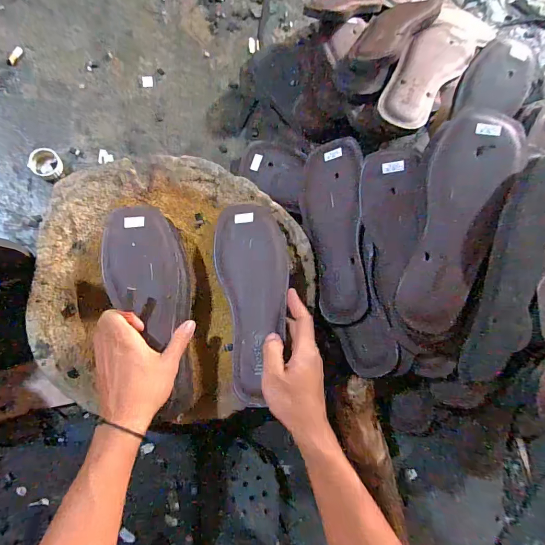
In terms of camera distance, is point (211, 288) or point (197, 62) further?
point (197, 62)

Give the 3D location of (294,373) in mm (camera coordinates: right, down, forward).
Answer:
(21, 107, 379)

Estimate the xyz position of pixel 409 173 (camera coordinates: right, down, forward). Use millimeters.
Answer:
(159, -116, 460)

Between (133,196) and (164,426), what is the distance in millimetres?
317

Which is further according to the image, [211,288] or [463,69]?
[463,69]

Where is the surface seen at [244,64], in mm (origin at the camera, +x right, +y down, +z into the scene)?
(-51, -341, 614)

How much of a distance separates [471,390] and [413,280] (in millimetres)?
146

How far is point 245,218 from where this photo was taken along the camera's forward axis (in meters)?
0.470

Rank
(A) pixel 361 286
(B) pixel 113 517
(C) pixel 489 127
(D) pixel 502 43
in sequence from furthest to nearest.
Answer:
(D) pixel 502 43
(A) pixel 361 286
(C) pixel 489 127
(B) pixel 113 517

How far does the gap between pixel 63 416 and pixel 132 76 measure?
53.0 cm

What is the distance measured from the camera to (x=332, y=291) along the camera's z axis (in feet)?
1.644

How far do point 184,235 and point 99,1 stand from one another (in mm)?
428

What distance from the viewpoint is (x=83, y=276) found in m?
0.443

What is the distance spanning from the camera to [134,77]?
1.884 ft

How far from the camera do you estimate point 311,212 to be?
20.60 inches

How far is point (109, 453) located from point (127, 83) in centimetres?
54.1

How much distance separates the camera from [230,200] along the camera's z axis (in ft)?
1.614

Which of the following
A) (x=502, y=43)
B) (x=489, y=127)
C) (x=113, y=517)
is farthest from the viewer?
(x=502, y=43)

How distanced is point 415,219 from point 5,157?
1.883 ft

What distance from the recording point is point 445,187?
1.408 feet

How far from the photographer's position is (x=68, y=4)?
0.561 metres

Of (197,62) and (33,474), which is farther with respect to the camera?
(197,62)

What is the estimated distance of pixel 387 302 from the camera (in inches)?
19.10
